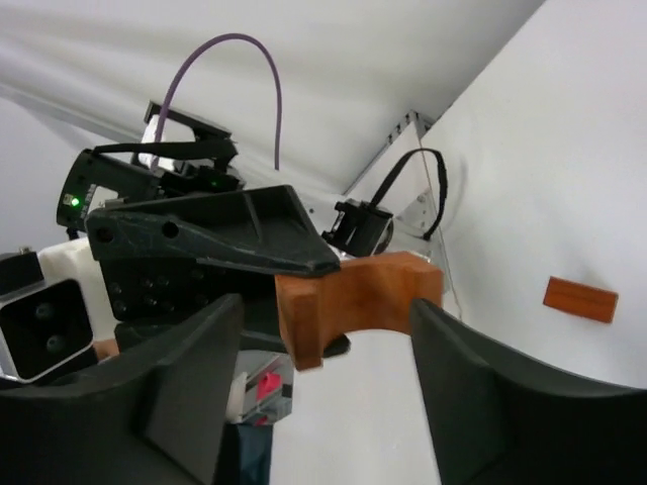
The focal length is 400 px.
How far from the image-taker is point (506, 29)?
70.3cm

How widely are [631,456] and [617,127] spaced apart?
48.5cm

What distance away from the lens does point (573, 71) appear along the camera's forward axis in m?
0.492

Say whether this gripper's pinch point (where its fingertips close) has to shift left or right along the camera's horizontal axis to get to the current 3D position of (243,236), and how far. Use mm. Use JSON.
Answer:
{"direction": "left", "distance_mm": 37}

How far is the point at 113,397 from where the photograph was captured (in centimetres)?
6.1

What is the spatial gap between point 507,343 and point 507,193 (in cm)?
19.8

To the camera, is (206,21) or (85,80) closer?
(206,21)

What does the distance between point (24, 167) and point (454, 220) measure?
40.53 inches

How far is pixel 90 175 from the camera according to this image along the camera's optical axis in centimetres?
25.4

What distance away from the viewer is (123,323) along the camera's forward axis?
204 mm

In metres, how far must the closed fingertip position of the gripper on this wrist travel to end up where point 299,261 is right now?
0.019

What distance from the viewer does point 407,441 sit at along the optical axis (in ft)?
1.769

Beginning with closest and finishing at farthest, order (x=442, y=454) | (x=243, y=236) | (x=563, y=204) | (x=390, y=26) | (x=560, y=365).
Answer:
(x=442, y=454) → (x=243, y=236) → (x=560, y=365) → (x=563, y=204) → (x=390, y=26)

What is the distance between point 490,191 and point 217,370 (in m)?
0.523

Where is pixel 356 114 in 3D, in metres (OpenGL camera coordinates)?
(0.055, 0.285, -0.853)

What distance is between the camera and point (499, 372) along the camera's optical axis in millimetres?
76

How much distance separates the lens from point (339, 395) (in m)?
0.734

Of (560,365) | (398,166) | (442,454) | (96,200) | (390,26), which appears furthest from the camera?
(390,26)

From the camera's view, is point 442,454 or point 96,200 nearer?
point 442,454

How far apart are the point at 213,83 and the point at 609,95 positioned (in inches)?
27.03

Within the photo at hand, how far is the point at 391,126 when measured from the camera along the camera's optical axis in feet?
2.868

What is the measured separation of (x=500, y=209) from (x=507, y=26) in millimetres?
392

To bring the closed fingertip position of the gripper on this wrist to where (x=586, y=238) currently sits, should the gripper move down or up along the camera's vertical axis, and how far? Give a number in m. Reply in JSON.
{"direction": "up", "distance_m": 0.030}

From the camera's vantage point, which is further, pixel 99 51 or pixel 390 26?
pixel 99 51

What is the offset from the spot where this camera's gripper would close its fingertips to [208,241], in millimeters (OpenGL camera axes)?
(-51, 24, -25)

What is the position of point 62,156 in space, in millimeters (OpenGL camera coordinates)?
(-648, 220, -949)

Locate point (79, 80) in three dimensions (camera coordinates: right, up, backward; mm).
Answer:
(-515, 342, -804)
